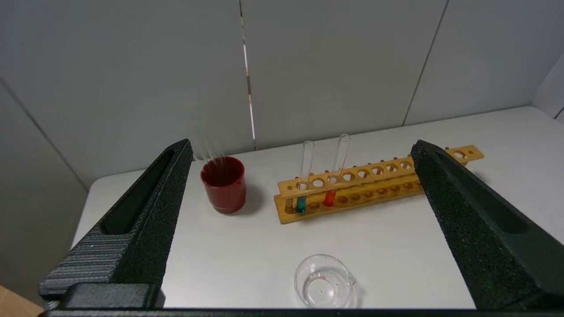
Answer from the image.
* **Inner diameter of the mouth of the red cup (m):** 0.07
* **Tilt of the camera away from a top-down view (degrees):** 44
